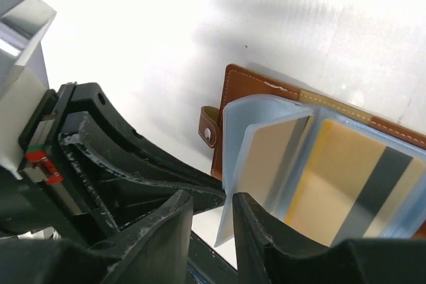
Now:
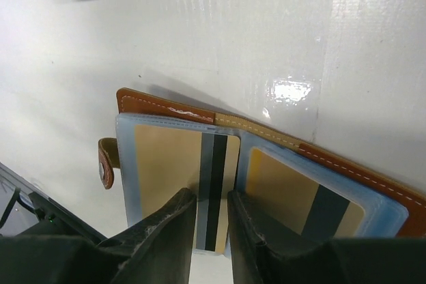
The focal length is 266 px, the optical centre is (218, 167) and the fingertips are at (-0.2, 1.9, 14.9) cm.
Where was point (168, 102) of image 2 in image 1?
[266, 77]
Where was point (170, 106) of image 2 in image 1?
[266, 80]
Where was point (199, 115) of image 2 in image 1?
[288, 90]
